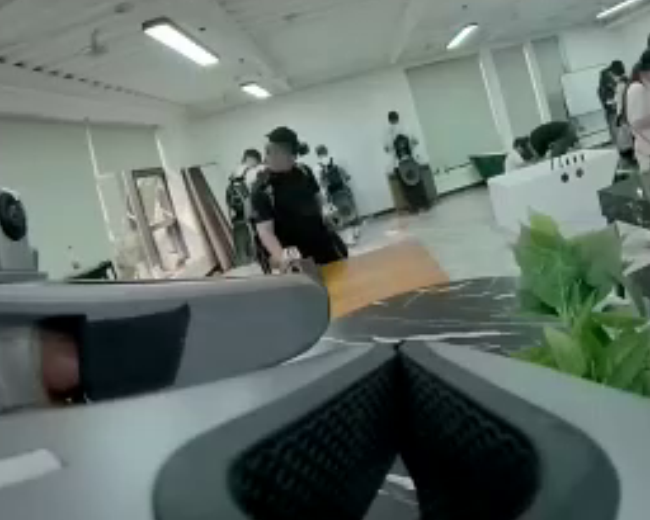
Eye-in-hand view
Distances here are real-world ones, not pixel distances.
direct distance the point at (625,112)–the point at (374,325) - 2.600 metres
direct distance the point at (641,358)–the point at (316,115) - 4.944 metres
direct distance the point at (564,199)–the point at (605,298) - 3.940 metres
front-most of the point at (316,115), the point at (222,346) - the point at (222,346)
